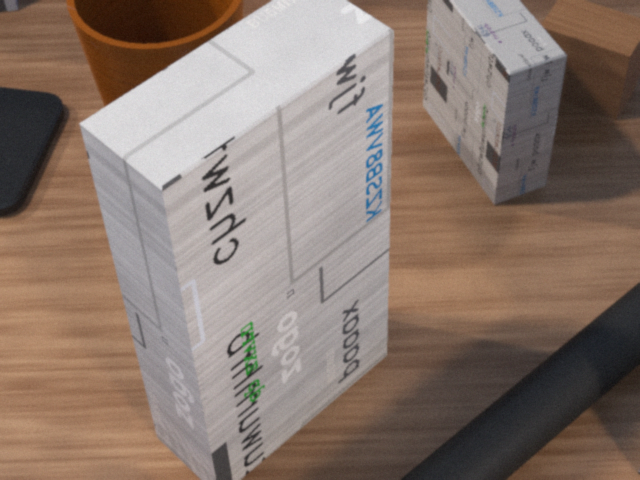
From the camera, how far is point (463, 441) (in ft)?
1.51

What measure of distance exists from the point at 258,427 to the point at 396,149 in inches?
7.00

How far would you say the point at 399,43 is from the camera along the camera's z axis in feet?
2.10

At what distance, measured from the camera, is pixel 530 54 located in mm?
512

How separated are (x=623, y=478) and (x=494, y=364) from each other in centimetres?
6.9

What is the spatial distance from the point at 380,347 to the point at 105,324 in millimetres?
118

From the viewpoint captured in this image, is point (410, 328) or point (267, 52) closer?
point (267, 52)

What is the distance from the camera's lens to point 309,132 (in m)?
0.38

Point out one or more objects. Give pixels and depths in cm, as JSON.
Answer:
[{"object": "box", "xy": [253, 226], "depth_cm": 38.6}]

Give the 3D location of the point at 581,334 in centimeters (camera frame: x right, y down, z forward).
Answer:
(10.3, 3.7, 49.3)

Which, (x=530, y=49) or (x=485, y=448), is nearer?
(x=485, y=448)

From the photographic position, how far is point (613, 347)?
48.6cm

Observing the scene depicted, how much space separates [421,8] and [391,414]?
0.25 m

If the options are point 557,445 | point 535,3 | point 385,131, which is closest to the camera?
point 385,131

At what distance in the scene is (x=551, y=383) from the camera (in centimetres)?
47.5

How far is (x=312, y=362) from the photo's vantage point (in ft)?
1.54

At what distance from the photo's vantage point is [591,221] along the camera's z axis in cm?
55.9

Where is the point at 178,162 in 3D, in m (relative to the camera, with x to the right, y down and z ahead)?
(-0.039, -0.022, 0.348)
